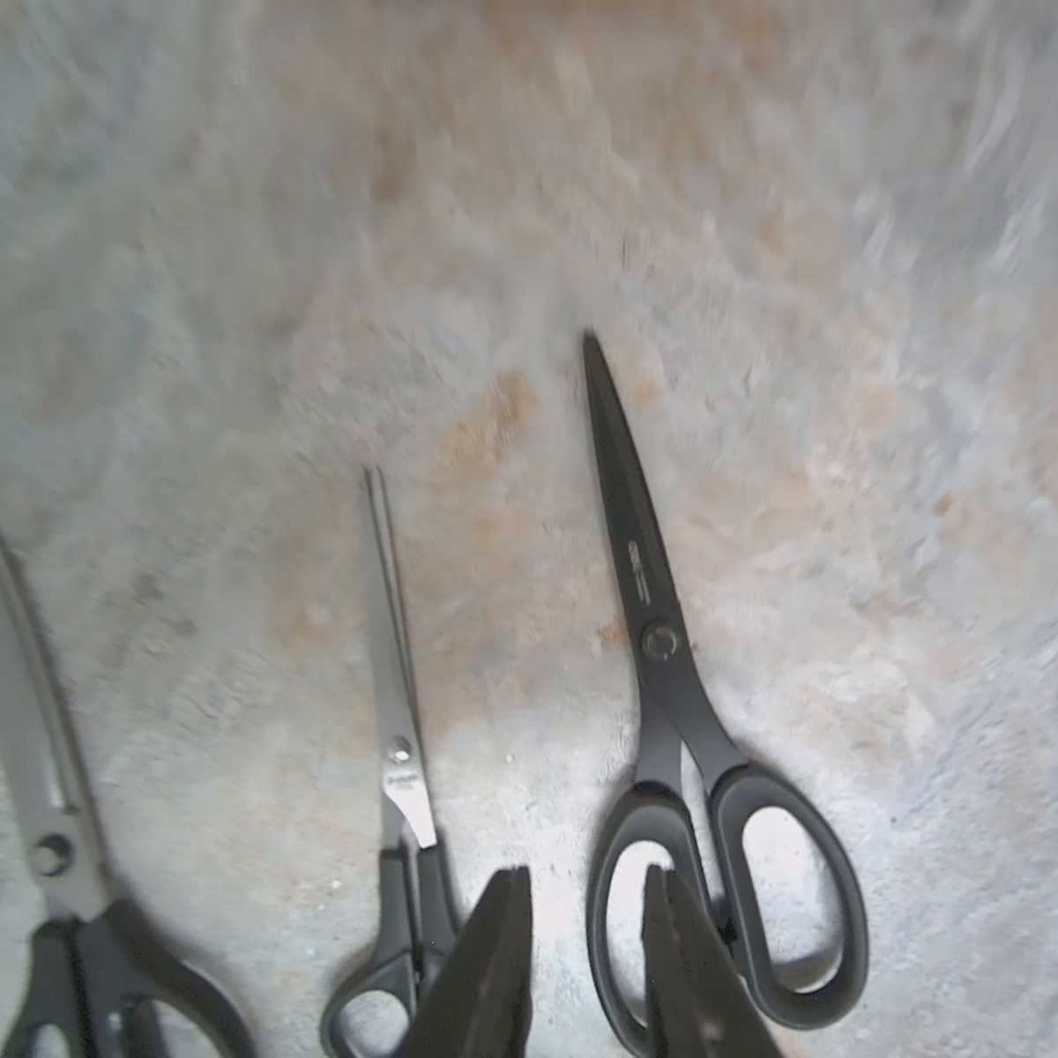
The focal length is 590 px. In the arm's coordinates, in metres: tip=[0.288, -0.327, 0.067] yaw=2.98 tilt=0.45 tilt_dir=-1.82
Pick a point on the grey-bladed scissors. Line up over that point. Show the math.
Grey-bladed scissors: at (416, 916)
Spot straight below the gripper: (589, 749)
Offset right in the picture ≈ -0.043 m
Offset up in the picture ≈ -0.039 m
Picture right, in the arm's axes = (cos(yaw), sin(yaw)) = (cos(2.98), sin(2.98)) = (-0.987, 0.161)
Picture up, in the arm's axes = (-sin(yaw), cos(yaw)) = (-0.161, -0.987)
Move = offset right × picture right + offset up × picture up = -0.043 × (-0.987, 0.161) + (-0.039) × (-0.161, -0.987) = (0.049, 0.032) m
New position = tip + move = (0.288, -0.327) + (0.049, 0.032) = (0.337, -0.295) m
Distance to move = √(0.049² + 0.032²) = 0.059 m
Lined up before the move (within 0.02 m)? 0.059 ≥ 0.02, so no
